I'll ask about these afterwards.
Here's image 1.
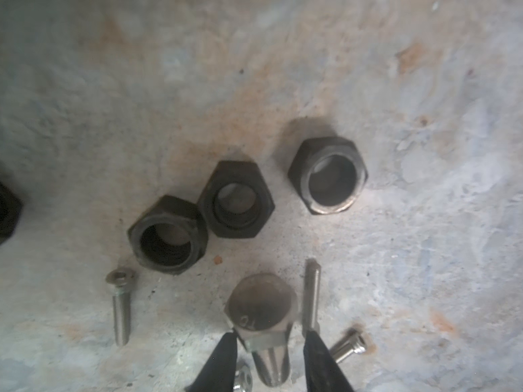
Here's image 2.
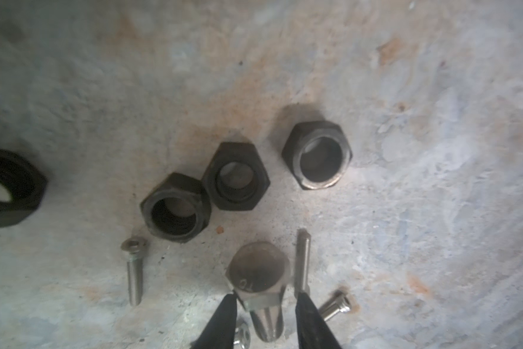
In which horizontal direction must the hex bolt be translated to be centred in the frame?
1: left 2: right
2: right
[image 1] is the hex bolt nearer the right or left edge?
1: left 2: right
1: left
